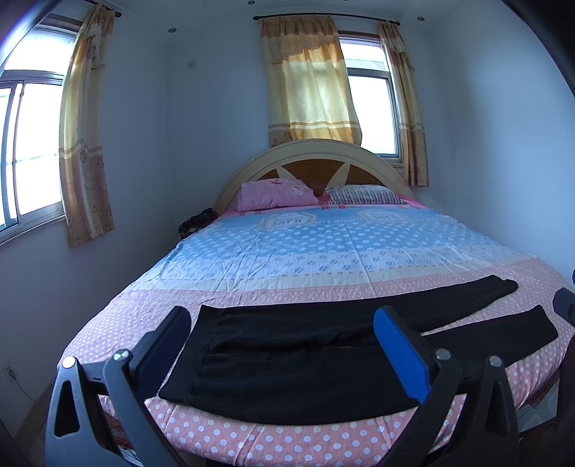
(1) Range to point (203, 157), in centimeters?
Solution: 196.7 cm
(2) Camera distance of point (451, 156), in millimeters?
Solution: 1702 mm
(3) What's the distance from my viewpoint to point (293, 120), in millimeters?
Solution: 1763 mm
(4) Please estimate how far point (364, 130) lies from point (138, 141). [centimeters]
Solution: 211.0 cm
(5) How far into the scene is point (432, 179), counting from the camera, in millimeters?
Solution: 1815 mm
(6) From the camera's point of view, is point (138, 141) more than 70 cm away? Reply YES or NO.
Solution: YES
